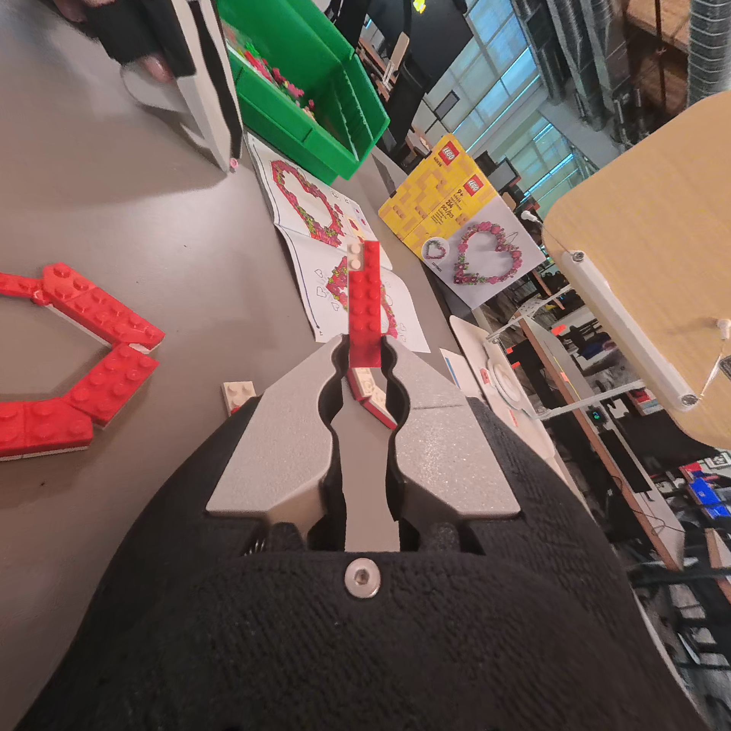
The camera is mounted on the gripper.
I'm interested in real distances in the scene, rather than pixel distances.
**How much is the distance from the point at (414, 468) to the point at (674, 524)?**
Roughly 2.05 m.

**So how far is the point at (647, 417) from the point at (352, 237)?**
Close to 2.70 m.

**Which has the larger distance to the camera, the point at (686, 452) or the point at (674, 524)?**
I'd go with the point at (686, 452).

**From the camera, how far is the point at (34, 355)?**
Estimated at 0.12 m.

**How far into the scene is the point at (414, 468), counting from the camera?**
Roughly 0.07 m from the viewpoint.

**Depth to the point at (630, 104), please.**
4.87 m from the camera.

